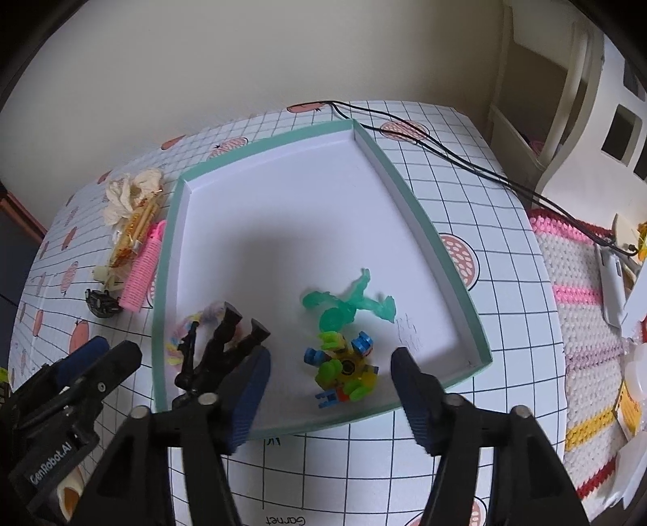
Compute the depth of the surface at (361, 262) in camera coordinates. 19.8 cm
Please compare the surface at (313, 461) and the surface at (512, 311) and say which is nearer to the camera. the surface at (313, 461)
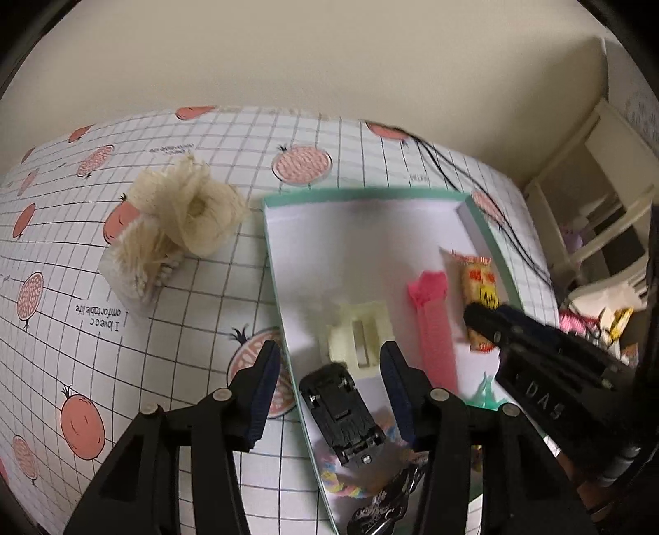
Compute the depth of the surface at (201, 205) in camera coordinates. 19.0 cm
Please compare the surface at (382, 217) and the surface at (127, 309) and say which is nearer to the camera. the surface at (127, 309)
